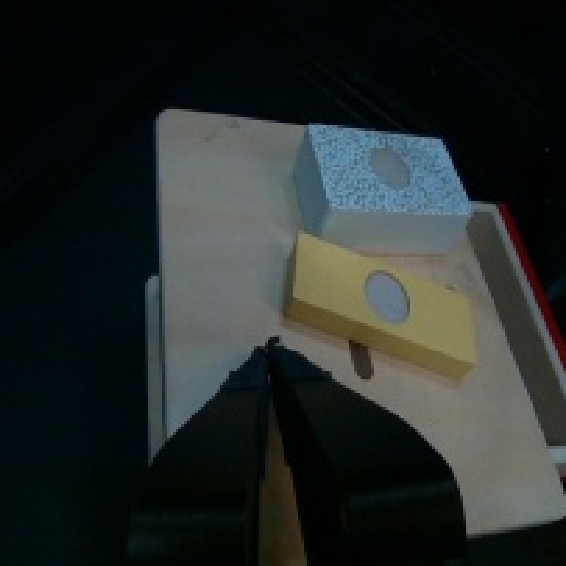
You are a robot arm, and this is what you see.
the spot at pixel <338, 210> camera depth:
15.6 centimetres
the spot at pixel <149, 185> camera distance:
34.1 centimetres
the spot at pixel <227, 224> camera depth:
16.2 centimetres
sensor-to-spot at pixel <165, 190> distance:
16.1 centimetres
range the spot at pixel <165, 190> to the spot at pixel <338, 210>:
6.3 centimetres
